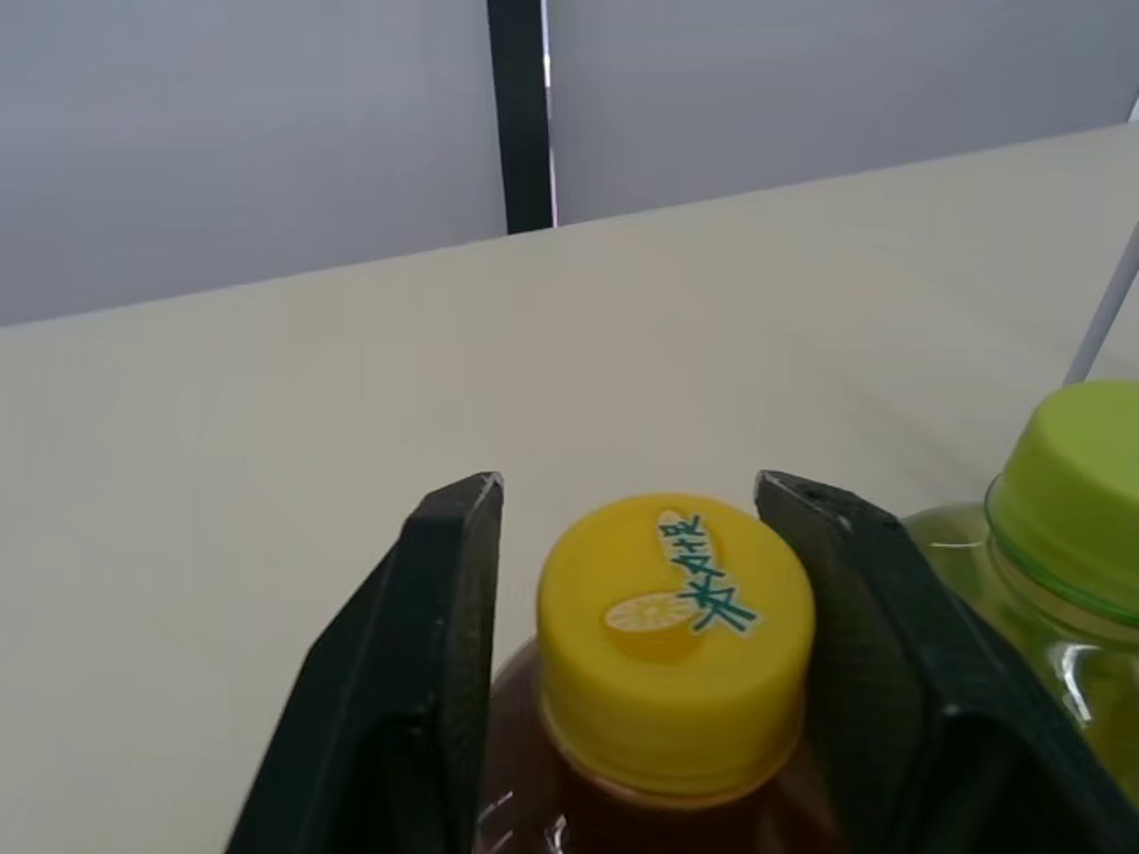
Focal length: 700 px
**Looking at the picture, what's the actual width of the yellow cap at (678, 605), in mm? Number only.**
27

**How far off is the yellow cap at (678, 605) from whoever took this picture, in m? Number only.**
0.072

